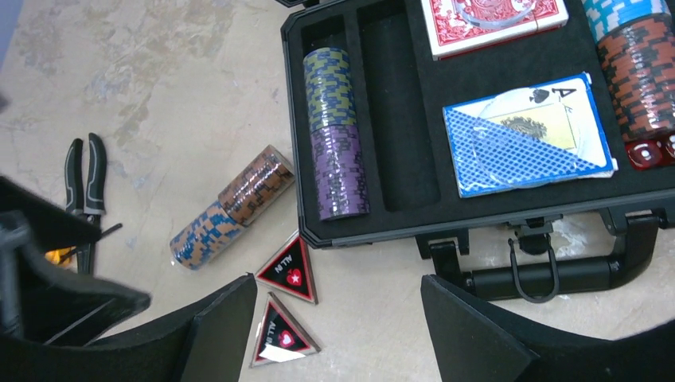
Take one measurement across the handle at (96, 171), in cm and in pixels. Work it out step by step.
Real size ≈ 9.7 cm
Edge pixels: (94, 214), (98, 136)
Size in the image = √((98 − 94)² + (214 − 136)²) = 78 px
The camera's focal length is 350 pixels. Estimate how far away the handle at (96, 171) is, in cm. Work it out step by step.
Depth = focal length × real size / size in the image = 350 × 9.7 / 78 = 43.5 cm
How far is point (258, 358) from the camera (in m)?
0.315
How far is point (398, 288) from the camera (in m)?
0.293
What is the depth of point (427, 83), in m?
0.257
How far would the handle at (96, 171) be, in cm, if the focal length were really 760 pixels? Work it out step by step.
Depth = focal length × real size / size in the image = 760 × 9.7 / 78 = 94.5 cm
